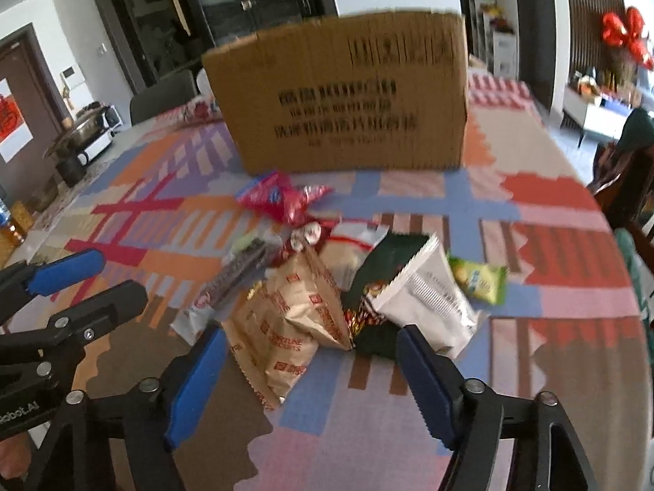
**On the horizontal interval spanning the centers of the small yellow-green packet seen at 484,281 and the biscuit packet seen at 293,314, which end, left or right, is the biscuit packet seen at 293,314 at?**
left

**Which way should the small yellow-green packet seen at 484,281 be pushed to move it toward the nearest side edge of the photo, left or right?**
right

